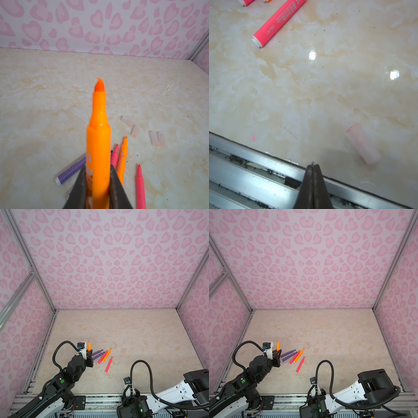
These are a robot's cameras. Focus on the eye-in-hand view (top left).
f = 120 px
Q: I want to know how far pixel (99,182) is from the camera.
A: 2.5 in
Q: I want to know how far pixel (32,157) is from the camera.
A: 9.1 in
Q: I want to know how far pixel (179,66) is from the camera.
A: 26.4 in
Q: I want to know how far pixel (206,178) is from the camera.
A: 11.6 in
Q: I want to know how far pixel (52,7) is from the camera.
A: 16.7 in
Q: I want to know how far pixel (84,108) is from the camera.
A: 13.4 in
